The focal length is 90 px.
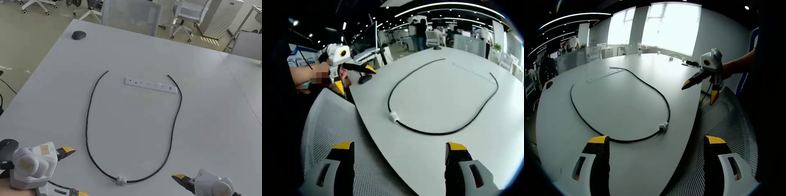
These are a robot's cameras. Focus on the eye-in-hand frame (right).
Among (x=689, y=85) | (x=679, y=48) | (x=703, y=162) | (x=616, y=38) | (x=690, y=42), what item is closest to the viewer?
(x=703, y=162)

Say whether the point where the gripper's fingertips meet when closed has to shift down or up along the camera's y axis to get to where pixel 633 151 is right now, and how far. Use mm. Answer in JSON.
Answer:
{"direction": "down", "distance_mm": 75}

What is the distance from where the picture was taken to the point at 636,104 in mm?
331

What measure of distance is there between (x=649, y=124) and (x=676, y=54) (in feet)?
8.643

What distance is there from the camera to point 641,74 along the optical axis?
589 mm

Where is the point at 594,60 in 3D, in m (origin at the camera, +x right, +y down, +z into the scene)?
(-2.161, -1.360, 2.242)

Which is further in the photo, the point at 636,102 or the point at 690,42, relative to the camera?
the point at 690,42

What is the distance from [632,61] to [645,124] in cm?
83.0

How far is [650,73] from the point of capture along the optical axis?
2.096 ft

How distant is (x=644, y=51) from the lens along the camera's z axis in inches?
105.63

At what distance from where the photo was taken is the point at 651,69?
0.735 meters

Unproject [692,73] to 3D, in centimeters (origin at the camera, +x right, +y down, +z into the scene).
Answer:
(41.3, -29.3, 91.5)

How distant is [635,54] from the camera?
1347 millimetres

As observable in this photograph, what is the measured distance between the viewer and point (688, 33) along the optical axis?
188.8 cm

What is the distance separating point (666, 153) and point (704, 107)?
280 mm

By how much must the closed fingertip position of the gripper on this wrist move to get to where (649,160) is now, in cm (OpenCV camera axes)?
(-1.9, 9.2, 5.8)

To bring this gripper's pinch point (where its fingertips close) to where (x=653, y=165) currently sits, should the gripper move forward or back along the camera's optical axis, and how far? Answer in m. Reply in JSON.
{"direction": "forward", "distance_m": 0.047}

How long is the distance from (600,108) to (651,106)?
199 mm

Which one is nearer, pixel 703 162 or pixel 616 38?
pixel 703 162

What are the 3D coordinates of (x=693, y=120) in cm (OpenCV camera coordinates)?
(14.3, 8.5, 31.0)

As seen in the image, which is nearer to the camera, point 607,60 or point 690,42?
point 607,60

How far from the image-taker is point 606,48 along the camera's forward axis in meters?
2.779

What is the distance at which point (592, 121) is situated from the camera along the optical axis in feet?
0.728

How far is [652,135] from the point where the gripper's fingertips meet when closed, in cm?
12.2

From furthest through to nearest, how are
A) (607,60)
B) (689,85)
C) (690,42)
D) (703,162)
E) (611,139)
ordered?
(690,42)
(607,60)
(689,85)
(611,139)
(703,162)

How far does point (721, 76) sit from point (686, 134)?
24.1 cm

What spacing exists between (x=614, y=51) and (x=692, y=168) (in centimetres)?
440.0
